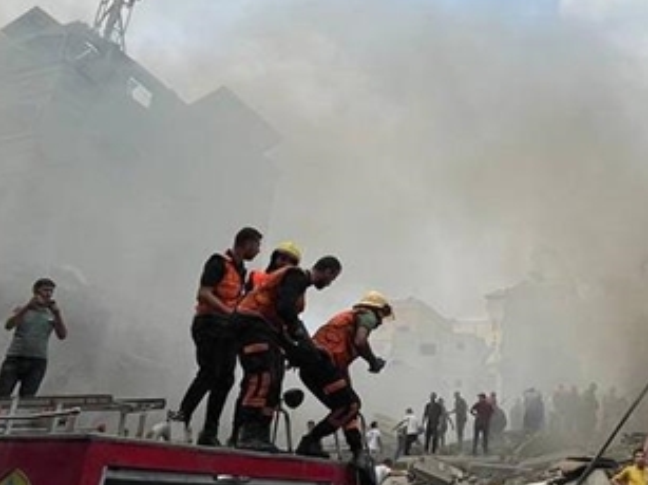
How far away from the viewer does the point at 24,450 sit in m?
3.79

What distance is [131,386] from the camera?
95.5 ft

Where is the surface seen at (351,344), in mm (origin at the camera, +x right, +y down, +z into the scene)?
(266, 758, 5616)

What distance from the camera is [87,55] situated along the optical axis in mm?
30314

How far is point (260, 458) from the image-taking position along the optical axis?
446cm

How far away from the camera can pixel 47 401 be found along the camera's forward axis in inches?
181

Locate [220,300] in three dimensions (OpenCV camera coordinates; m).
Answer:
(-0.63, 0.39, 5.44)

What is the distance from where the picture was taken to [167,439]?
4520 millimetres

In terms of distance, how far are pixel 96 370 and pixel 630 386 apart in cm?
1928

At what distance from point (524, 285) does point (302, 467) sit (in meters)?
43.5

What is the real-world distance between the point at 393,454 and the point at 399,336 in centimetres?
3747

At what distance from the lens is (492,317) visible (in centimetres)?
5832

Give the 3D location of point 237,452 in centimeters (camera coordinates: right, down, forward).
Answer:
(-41, 116, 436)

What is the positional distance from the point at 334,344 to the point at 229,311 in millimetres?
817

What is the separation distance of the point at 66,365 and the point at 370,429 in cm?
2342

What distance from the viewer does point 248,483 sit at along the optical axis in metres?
4.35

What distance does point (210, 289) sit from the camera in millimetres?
5464

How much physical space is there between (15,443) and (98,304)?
2564 centimetres
